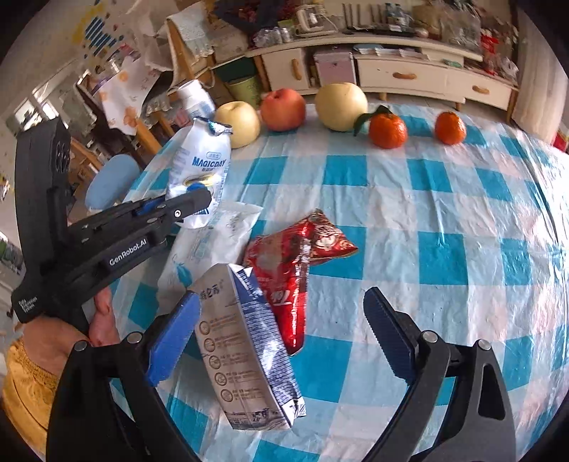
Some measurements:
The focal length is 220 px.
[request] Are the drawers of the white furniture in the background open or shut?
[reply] They appear shut
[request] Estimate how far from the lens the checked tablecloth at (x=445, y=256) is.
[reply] approx. 17.1 cm
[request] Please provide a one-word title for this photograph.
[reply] Tabletop
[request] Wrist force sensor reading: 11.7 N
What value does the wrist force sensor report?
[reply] The wrist force sensor reports a value of 11.7 N.
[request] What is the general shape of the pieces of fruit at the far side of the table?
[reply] Roughly round
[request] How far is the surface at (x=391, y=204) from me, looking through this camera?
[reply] approx. 21.8 cm
